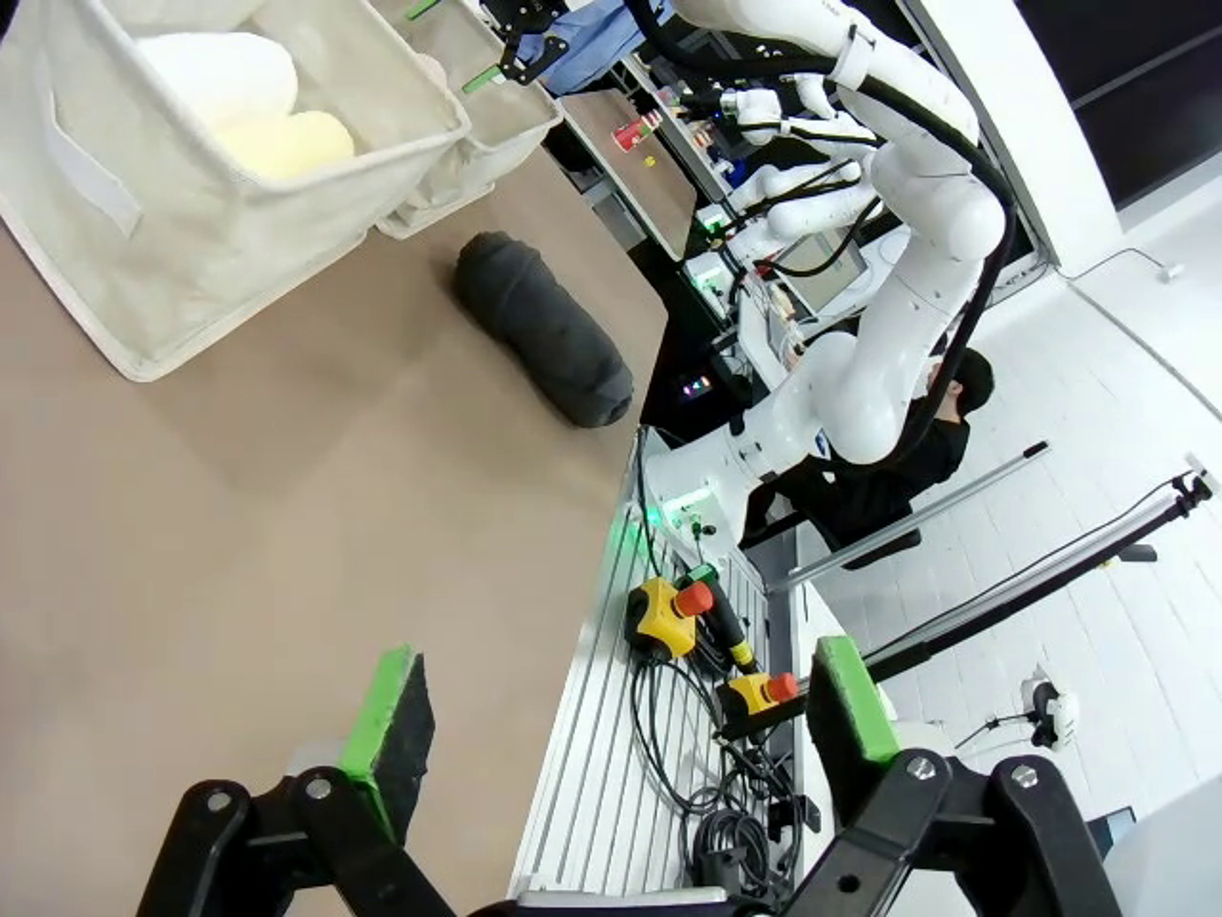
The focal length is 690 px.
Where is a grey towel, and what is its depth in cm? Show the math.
Position in the image: (545, 331)
Edge pixels: (466, 243), (623, 415)
Apparent size = √((623 - 466)² + (415 - 243)²) = 233 px
Actual size ≈ 21.6 cm
Distance from the camera = focal length · actual size / apparent size = 690 · 21.6 / 233 = 64.0 cm
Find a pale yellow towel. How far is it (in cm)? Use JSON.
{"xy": [293, 144], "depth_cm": 37.8}
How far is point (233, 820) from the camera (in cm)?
8.3
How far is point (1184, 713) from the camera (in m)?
1.45
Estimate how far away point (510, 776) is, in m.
0.39
